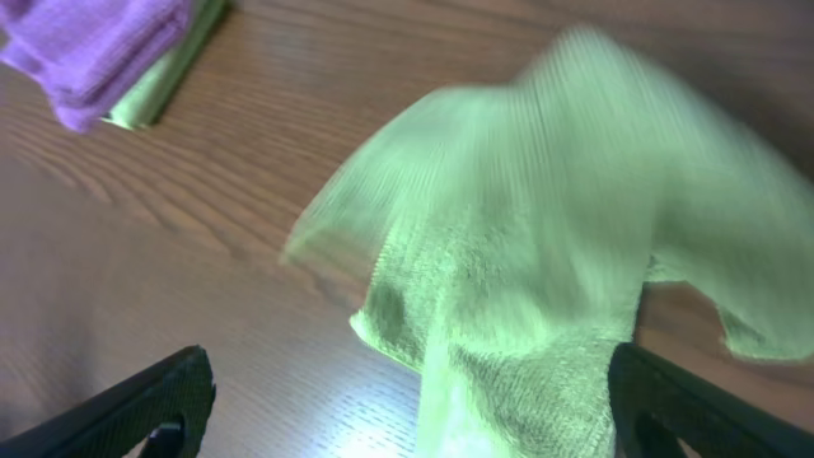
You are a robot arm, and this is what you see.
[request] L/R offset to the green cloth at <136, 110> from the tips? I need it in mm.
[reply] left by 233
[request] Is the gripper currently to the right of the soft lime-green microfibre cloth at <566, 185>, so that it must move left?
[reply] No
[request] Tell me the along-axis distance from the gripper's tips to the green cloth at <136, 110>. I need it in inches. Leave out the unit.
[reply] 11.5
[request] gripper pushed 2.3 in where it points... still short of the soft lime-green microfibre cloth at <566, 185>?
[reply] Yes
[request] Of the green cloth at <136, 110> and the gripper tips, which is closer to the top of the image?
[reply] The green cloth at <136, 110>
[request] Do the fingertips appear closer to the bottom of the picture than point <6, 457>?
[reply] No
